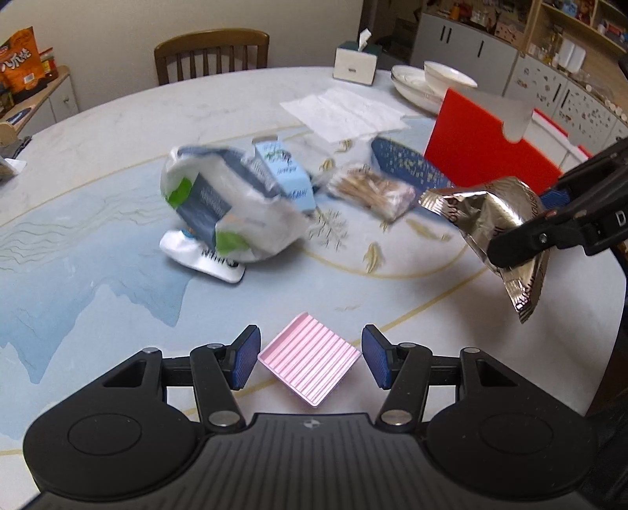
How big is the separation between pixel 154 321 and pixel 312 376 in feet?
0.383

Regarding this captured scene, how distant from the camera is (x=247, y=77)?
0.484 m

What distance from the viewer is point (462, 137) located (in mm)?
282

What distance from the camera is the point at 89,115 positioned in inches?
14.91

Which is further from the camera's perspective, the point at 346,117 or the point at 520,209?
the point at 346,117

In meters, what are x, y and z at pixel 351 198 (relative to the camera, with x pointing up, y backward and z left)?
(0.059, -0.268, -0.037)

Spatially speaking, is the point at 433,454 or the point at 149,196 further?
the point at 149,196

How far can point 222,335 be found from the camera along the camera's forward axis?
0.180 m

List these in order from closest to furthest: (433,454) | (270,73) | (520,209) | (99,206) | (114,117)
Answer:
(433,454) < (520,209) < (99,206) < (114,117) < (270,73)

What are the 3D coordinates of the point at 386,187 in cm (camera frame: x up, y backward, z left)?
(6.9, -25.9, -6.9)

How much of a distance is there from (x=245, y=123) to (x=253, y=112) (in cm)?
3.8

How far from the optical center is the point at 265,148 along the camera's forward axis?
0.883ft

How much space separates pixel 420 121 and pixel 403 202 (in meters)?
0.272

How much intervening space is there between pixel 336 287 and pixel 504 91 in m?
2.132

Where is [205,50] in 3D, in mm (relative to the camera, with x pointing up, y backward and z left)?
(805, -837, 404)

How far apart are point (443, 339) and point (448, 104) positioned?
264 mm

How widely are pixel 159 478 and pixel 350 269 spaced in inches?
7.86

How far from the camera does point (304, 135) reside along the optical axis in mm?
352

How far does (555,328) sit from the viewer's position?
0.204 meters

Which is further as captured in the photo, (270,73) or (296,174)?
(270,73)

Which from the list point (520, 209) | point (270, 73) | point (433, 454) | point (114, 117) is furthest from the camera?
point (270, 73)

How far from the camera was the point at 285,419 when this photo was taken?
6.0 centimetres

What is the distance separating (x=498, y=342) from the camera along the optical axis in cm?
19.4
